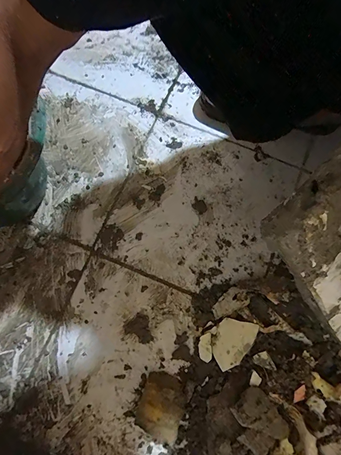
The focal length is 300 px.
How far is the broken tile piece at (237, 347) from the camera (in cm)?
46.8
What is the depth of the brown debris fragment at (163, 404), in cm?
44.9
